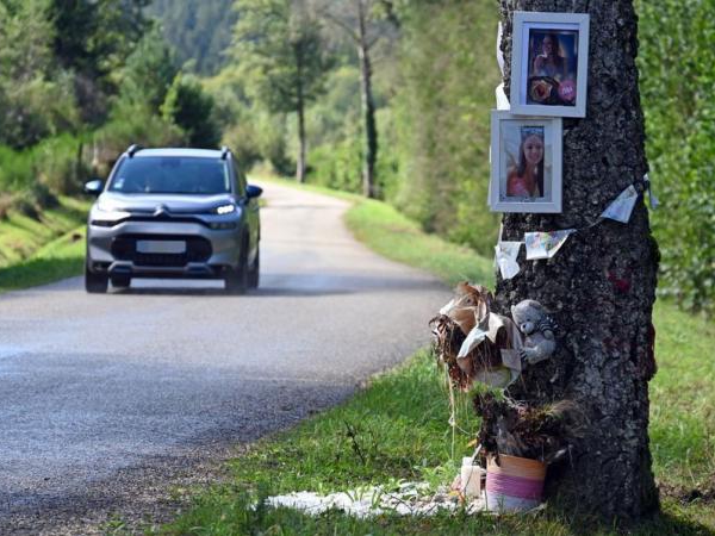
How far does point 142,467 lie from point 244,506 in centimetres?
304

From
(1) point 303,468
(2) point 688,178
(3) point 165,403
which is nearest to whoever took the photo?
(1) point 303,468

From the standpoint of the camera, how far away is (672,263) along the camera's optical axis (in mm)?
35898

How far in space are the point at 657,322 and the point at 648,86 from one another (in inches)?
206

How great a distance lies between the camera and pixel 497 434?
39.4 feet

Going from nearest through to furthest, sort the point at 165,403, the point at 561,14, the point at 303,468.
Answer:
the point at 561,14
the point at 303,468
the point at 165,403

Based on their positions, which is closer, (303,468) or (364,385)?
(303,468)

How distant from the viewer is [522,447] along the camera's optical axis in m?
11.8

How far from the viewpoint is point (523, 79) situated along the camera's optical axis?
12.2m

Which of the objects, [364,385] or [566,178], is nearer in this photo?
[566,178]

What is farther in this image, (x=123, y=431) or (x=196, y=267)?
(x=196, y=267)

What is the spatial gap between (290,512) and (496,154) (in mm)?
1830

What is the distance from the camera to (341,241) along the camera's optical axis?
2869 inches

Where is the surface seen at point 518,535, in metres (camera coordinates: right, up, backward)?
(0.63, -1.04, -11.25)

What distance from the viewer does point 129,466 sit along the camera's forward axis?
47.2 feet

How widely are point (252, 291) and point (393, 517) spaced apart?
87.8ft

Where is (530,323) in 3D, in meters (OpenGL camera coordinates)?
(0.71, -0.23, -11.88)

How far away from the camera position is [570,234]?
12.0 metres

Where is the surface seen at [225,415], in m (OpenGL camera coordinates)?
(-0.82, -0.91, -17.97)

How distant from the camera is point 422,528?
1157cm

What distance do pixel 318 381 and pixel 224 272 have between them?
15.1m

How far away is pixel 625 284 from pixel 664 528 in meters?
1.04

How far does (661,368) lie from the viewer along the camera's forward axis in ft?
78.5
